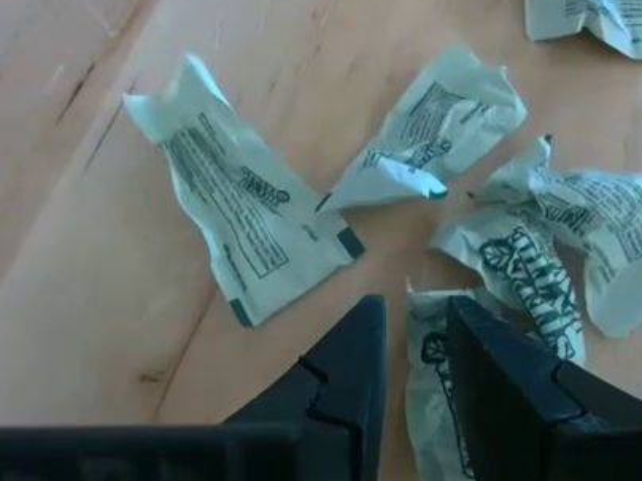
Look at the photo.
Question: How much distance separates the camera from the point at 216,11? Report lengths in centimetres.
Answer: Its depth is about 14.4 centimetres.

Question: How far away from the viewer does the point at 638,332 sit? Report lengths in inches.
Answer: 4.5 inches or so.

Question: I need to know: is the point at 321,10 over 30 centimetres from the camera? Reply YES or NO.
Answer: NO.

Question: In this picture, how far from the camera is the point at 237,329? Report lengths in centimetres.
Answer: Its depth is about 11.8 centimetres.

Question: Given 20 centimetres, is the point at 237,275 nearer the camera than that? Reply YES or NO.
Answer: YES.

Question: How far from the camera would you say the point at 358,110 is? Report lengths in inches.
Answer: That's 5.2 inches.

